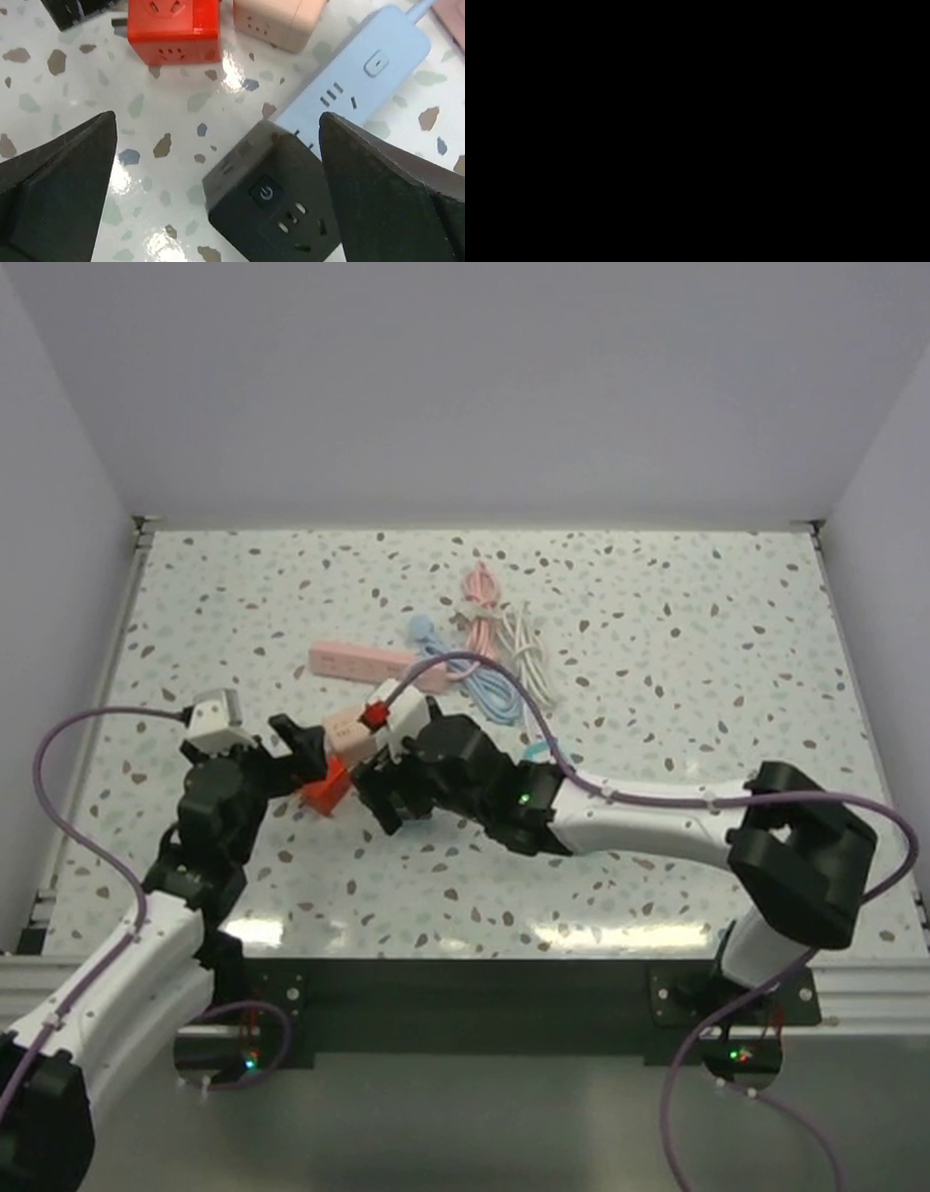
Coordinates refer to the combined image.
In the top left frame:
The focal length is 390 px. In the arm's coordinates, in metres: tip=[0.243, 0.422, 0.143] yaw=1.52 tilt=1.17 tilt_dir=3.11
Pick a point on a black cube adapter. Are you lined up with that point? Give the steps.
Black cube adapter: pixel (291, 227)
Going straight down, the gripper lands at: (226, 155)
Error right in the image ≈ 0.032 m
Error up in the image ≈ -0.041 m
Image right, in the arm's axes = (cos(yaw), sin(yaw)) = (cos(1.52), sin(1.52)) = (0.051, 0.999)
Image up, in the arm's axes = (-sin(yaw), cos(yaw)) = (-0.999, 0.051)
Move = error right × image right + error up × image up = 0.032 × (0.051, 0.999) + (-0.041) × (-0.999, 0.051) = (0.043, 0.030) m
New position = tip + move = (0.243, 0.422) + (0.043, 0.030) = (0.286, 0.452) m
Distance to move = √(0.043² + 0.030²) = 0.052 m
Lined up (within 0.02 m)? 0.052 ≥ 0.02, so no
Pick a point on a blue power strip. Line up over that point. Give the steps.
Blue power strip: pixel (355, 79)
Going straight down, the gripper lands at: (226, 155)
Error right in the image ≈ 0.083 m
Error up in the image ≈ 0.042 m
Image right, in the arm's axes = (cos(yaw), sin(yaw)) = (cos(1.52), sin(1.52)) = (0.051, 0.999)
Image up, in the arm's axes = (-sin(yaw), cos(yaw)) = (-0.999, 0.051)
Move = error right × image right + error up × image up = 0.083 × (0.051, 0.999) + 0.042 × (-0.999, 0.051) = (-0.038, 0.085) m
New position = tip + move = (0.243, 0.422) + (-0.038, 0.085) = (0.205, 0.507) m
Distance to move = √((-0.038)² + 0.085²) = 0.093 m
Lined up already (within 0.02 m)? 0.093 ≥ 0.02, so no
